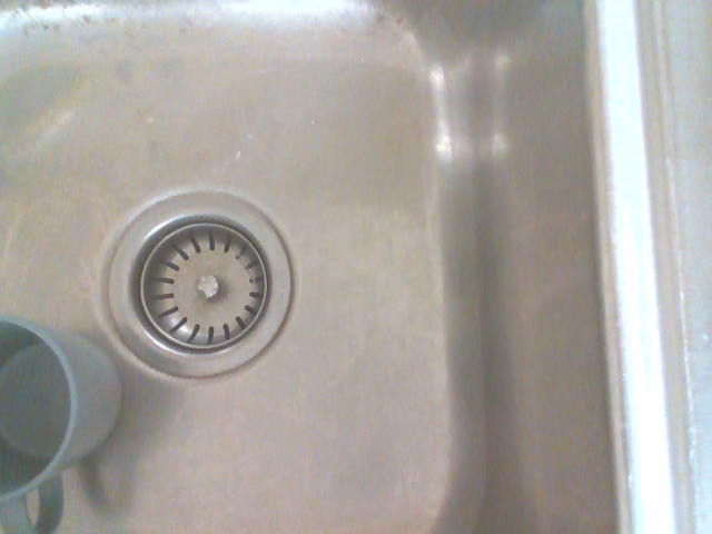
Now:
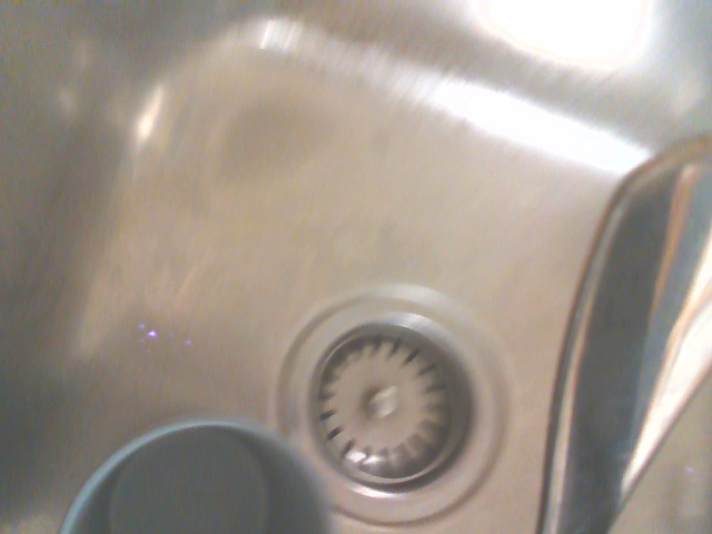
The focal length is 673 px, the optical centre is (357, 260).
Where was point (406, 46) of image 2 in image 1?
out of view
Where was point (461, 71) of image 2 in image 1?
out of view
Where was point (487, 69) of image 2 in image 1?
out of view
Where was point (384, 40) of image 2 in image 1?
out of view
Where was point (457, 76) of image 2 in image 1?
out of view
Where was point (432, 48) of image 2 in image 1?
out of view
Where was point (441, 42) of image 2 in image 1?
out of view
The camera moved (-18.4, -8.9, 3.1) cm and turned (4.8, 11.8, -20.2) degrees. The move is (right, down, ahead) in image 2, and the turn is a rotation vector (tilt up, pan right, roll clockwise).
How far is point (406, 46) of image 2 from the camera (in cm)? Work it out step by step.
Same point in image 1: out of view, so can't triangulate
Depth ≈ 37.8 cm
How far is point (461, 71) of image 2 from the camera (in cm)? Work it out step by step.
Same point in image 1: out of view, so can't triangulate
Depth ≈ 38.2 cm
